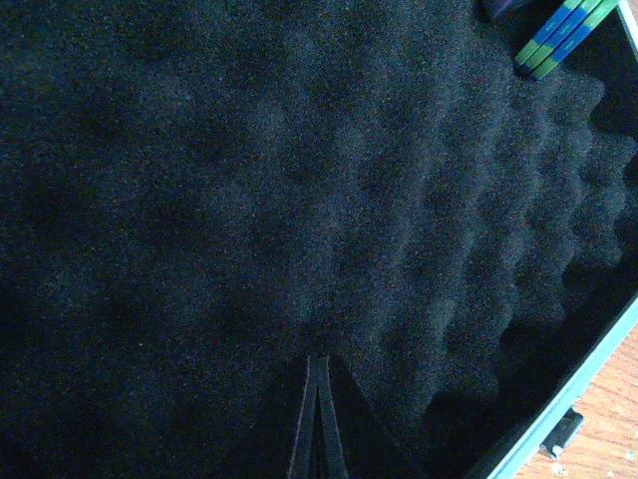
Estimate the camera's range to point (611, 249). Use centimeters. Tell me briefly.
The camera sees point (611, 249) at a depth of 14.9 centimetres.
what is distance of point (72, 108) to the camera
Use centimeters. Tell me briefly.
Point (72, 108) sits 8.8 centimetres from the camera.
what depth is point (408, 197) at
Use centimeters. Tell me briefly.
The depth of point (408, 197) is 12.1 centimetres.
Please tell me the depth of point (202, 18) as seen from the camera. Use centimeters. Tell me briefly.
Along the camera's viewing axis, point (202, 18) is 10.0 centimetres out.
